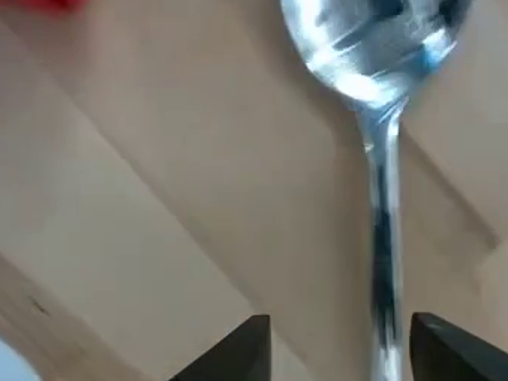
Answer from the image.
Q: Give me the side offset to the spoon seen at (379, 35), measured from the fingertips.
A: Right by 0.6 centimeters.
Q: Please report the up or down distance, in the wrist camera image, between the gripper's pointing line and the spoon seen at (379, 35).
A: Up by 6.4 centimeters.
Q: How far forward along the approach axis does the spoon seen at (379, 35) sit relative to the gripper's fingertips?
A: 2.3 centimeters.
